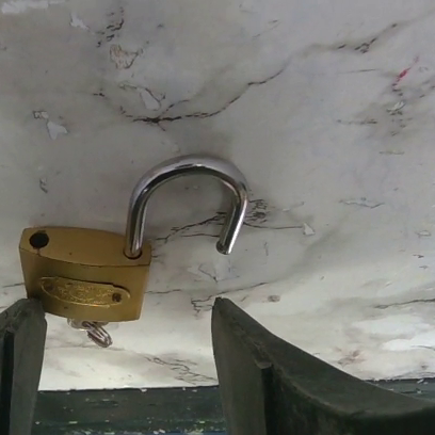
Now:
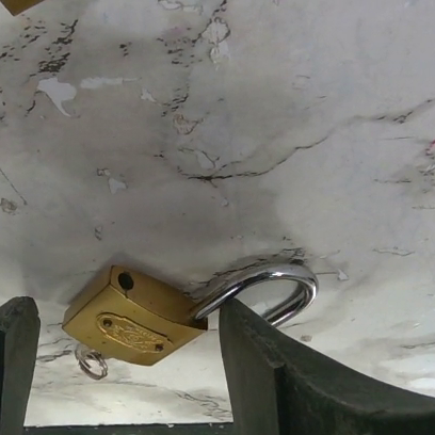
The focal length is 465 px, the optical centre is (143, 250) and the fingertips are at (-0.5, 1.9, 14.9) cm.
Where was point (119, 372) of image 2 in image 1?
[83, 335]
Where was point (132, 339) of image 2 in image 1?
[85, 297]
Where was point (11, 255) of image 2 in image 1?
out of view
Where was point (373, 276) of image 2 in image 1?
[341, 230]
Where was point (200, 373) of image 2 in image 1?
[167, 336]
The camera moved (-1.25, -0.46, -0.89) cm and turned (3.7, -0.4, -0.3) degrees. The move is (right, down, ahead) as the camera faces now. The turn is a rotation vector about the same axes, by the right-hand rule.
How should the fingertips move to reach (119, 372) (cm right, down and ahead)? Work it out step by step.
Match in image 1: (83, 335)
Lens distortion: small
With the camera's turn undone = (83, 335) rotated by (-3.7, 0.4, 0.3) degrees = (85, 366)
Disparity in x = 85 − 119 = -34 px
Pixels from centre = 85 − 143 = -58 px
Depth = (focal length × move right − pixels from centre × move ahead) / disparity = (465 × (-1.25) − (-58) × (-0.89)) / (-34) = (-581.25 − 51.62) / (-34) = -632.87 / (-34) = 18.6 cm
Right of the camera = (x − centre x) × depth / focal length = (119 − 143) × 18.6 / 465 = -1.0 cm
Down from the camera = (y − centre y) × depth / focal length = (372 − 250) × 18.6 / 465 = 4.9 cm
Offset = (right, down, depth) − fingertips = (-1.0, 4.9, 18.6) − (-0.5, 1.9, 14.9) = (-0.5, 3.0, 3.7) cm
Would closing now pinch that exact spot? no
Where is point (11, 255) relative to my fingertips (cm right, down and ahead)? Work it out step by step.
Match in image 1: out of view, so can't triangulate
Depth ≈ 14.1 cm
Right of the camera = (x − centre x) × depth / focal length = (11 − 143) × 14.1 / 465 = -4.0 cm
Down from the camera = (y − centre y) × depth / focal length = (255 − 250) × 14.1 / 465 = 0.2 cm
Offset = (right, down, depth) − fingertips = (-4.0, 0.2, 14.1) − (-0.5, 1.9, 14.9) = (-3.5, -1.7, -0.8) cm
Would closing now pinch that exact spot? maybe
